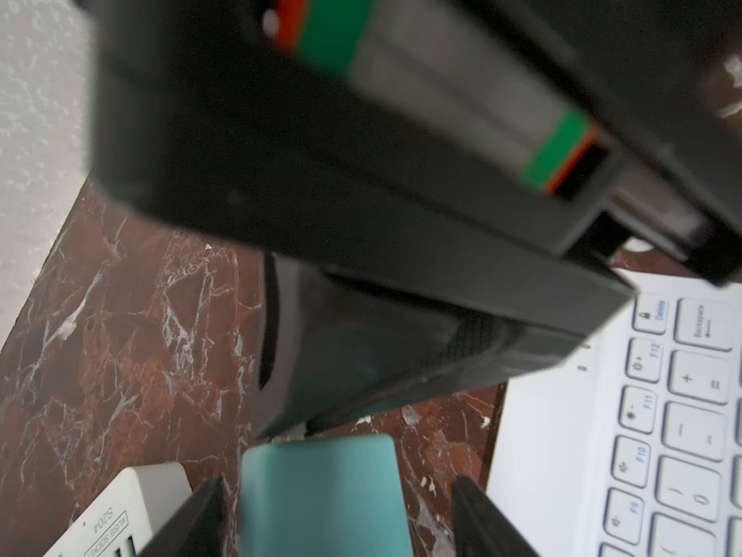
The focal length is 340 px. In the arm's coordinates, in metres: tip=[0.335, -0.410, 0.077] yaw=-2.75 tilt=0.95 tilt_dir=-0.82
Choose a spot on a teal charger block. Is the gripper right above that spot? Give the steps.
Teal charger block: at (323, 549)
Where the gripper would land: (337, 494)
Error right in the picture ≈ 0.002 m
Error up in the picture ≈ -0.009 m
Picture right, in the arm's axes = (cos(yaw), sin(yaw)) = (cos(-2.75), sin(-2.75)) = (-0.924, -0.382)
Picture up, in the arm's axes = (-sin(yaw), cos(yaw)) = (0.382, -0.924)
Move = error right × picture right + error up × picture up = 0.002 × (-0.924, -0.382) + (-0.009) × (0.382, -0.924) = (-0.005, 0.008) m
Target = tip + move = (0.335, -0.410) + (-0.005, 0.008) = (0.330, -0.402) m
Length of the move = √((-0.005)² + 0.008²) = 0.009 m
Lined up (within 0.02 m)? 0.009 < 0.02, so yes
